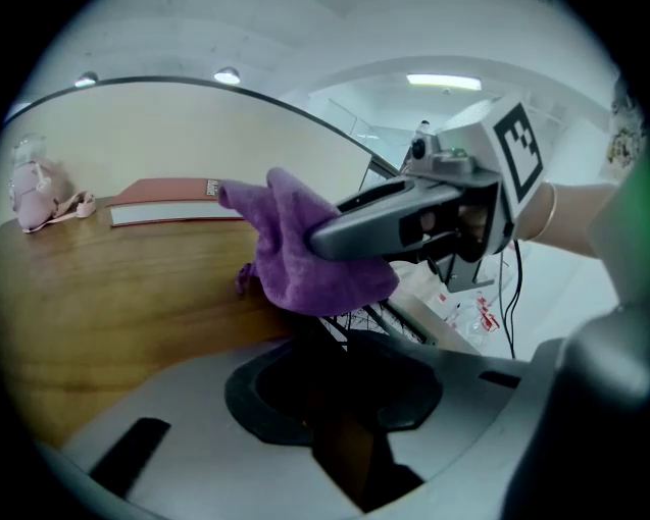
Q1. Does this frame include the cloth?
A1. yes

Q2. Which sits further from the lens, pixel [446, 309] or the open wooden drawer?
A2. not in this picture

Q3. What's the z-distance of pixel [367, 157] from the camera? A rough figure will do.
A3. 537 millimeters

